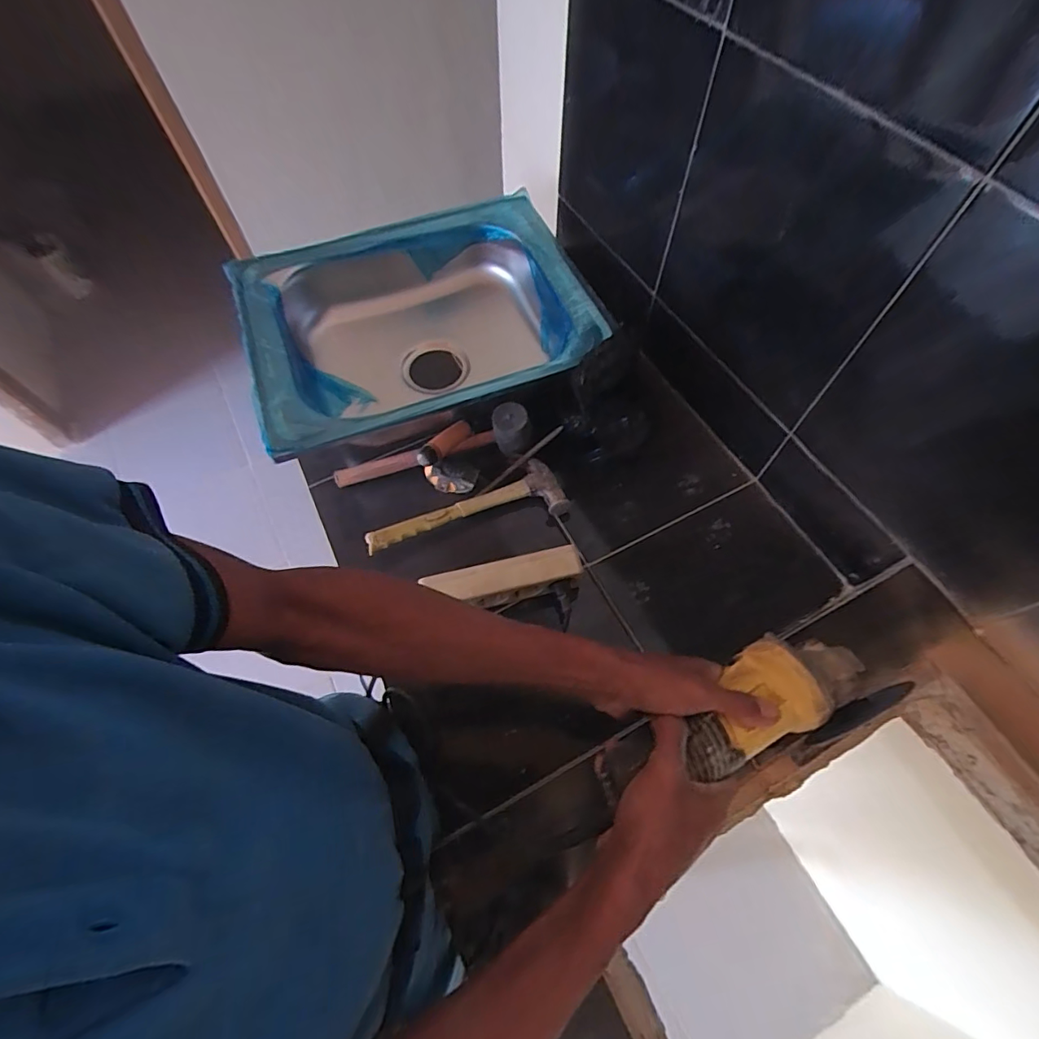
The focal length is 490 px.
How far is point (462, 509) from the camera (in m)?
0.667
